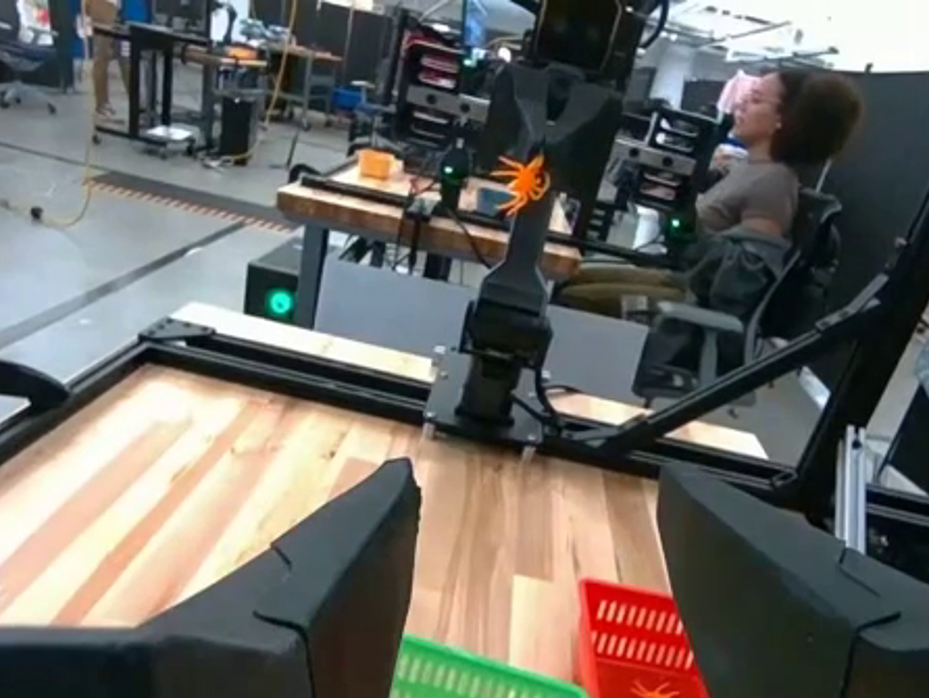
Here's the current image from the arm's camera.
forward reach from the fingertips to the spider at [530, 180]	26.2 cm
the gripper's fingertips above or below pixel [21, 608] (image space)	Above
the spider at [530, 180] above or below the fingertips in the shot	Above
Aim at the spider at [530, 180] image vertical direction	Up
